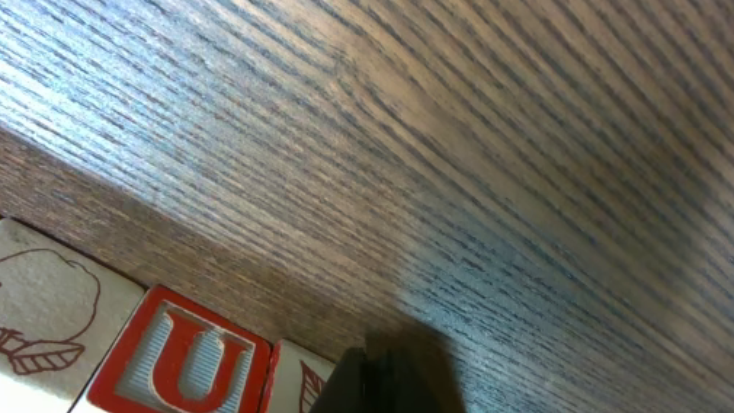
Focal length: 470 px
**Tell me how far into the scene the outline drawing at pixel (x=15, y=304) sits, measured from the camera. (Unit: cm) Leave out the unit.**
8.4

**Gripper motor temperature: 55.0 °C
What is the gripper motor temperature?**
The gripper motor temperature is 55.0 °C.

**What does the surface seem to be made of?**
Wood, or a wood-look material.

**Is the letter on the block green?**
No, it's red.

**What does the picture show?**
A row of pale blocks, one with a red letter U, sits on a brown wood-grain surface with a dark object at the bottom edge.

